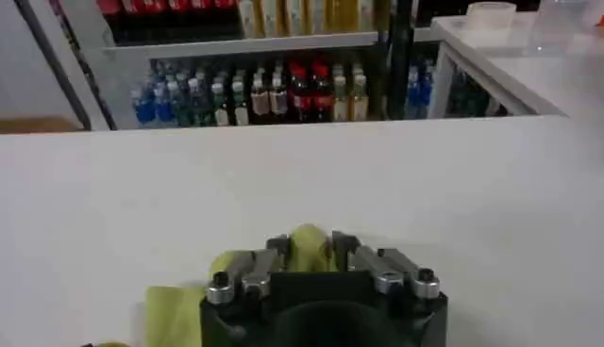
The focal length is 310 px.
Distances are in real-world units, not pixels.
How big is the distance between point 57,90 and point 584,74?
2192 millimetres

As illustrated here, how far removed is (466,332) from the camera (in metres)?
0.164

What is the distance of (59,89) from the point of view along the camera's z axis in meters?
1.691

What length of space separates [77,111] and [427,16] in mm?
1825

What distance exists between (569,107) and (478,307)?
0.994 ft

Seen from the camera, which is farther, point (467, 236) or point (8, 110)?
point (8, 110)

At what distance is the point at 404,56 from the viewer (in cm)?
92.9

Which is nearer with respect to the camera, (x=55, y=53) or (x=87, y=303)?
(x=87, y=303)

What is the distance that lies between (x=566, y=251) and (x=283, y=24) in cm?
96.9

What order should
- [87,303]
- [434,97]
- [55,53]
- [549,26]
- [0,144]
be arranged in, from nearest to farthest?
[87,303] → [0,144] → [549,26] → [434,97] → [55,53]

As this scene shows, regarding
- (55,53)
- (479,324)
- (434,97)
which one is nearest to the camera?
(479,324)

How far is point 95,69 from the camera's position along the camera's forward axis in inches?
39.30

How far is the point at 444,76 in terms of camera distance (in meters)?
0.869

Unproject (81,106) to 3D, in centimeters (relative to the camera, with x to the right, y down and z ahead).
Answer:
(-126.5, -41.4, 174.6)

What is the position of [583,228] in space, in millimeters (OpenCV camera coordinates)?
(193, 34, 214)

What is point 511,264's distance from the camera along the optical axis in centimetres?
19.6

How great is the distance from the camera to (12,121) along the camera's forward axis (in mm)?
1786

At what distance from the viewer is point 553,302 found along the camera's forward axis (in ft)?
0.574

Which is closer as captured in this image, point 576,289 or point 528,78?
point 576,289

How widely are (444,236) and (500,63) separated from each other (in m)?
0.384

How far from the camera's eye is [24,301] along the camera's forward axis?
0.194 metres

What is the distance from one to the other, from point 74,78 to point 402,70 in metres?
1.715

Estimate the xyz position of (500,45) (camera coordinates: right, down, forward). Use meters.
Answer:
(0.332, -0.228, 0.528)
